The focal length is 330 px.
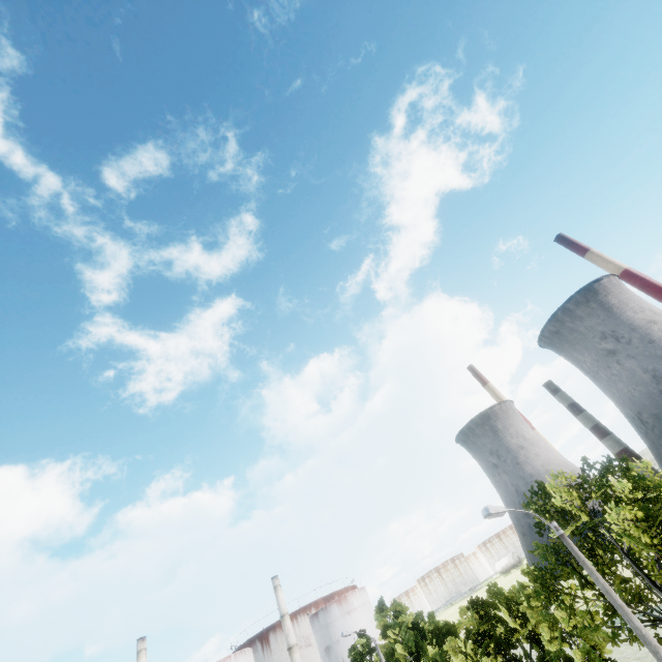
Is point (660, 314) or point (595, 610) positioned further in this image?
point (660, 314)

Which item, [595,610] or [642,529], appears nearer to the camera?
[642,529]

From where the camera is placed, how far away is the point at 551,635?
62.3 feet

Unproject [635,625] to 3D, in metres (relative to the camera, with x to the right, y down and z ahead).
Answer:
(9.46, 9.14, 10.28)

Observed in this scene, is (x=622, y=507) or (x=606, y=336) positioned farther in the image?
(x=606, y=336)

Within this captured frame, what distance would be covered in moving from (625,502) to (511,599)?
13815 mm

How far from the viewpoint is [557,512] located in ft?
54.6

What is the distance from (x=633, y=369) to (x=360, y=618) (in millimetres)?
76349

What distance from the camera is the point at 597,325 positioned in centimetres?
7750

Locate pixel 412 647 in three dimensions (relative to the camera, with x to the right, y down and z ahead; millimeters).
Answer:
(7087, 27582, 28891)

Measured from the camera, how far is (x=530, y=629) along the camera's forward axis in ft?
70.5

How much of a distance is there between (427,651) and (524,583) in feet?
54.1

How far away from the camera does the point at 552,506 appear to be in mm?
16219

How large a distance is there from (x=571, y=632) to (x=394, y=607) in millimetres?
16876

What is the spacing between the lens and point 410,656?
29.3 m

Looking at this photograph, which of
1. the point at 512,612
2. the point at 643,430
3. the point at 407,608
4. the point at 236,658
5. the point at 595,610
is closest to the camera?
the point at 595,610

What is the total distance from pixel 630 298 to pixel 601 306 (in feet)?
21.7

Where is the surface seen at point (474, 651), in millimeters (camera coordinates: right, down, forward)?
(10367, 23167, 23953)

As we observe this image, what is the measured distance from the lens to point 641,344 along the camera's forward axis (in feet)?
233

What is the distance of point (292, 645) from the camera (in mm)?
59781

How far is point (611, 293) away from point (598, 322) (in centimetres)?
824

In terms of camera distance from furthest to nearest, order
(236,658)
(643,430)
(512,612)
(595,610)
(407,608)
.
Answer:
(643,430), (236,658), (407,608), (512,612), (595,610)

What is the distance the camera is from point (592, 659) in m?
17.6
